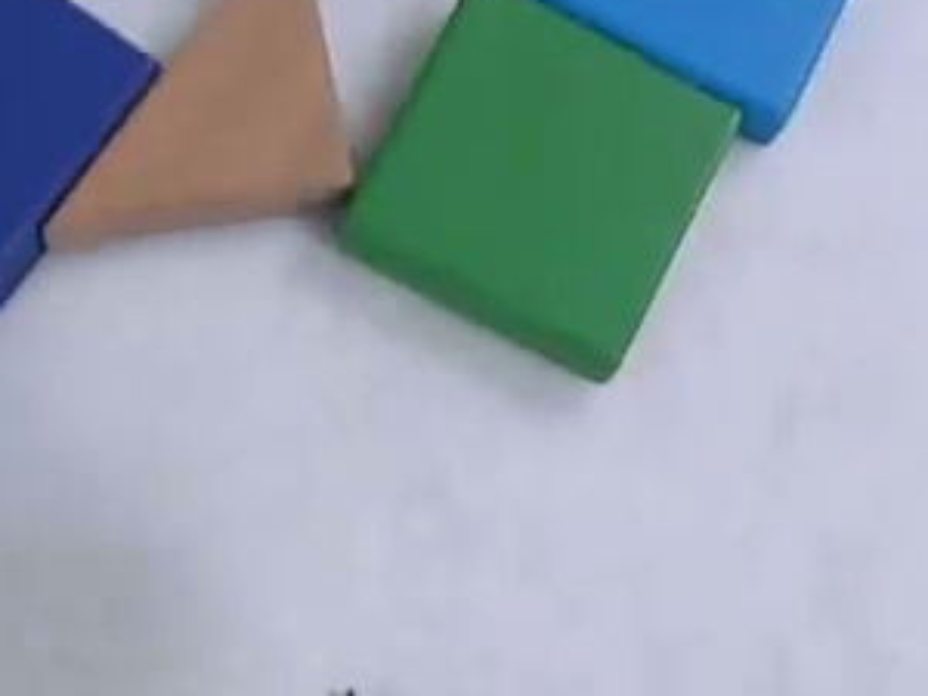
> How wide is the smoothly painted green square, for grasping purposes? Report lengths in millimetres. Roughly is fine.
I'd estimate 36 millimeters.
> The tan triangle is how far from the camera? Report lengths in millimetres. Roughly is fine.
About 164 millimeters.
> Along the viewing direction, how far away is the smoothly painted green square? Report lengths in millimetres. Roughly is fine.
Depth: 165 millimeters.
